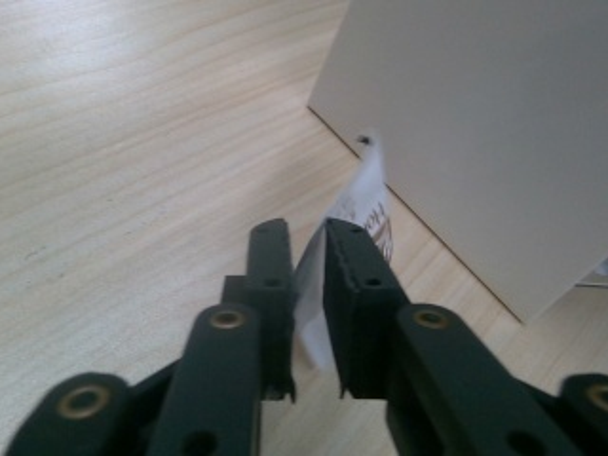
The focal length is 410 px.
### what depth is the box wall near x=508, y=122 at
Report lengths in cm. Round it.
about 13 centimeters

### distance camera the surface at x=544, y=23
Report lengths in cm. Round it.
about 11 centimeters

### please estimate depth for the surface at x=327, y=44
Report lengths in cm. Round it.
about 21 centimeters

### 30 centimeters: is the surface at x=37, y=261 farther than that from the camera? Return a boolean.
false

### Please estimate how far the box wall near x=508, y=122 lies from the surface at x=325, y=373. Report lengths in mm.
about 94 millimeters

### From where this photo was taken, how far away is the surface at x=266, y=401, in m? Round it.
about 0.12 meters

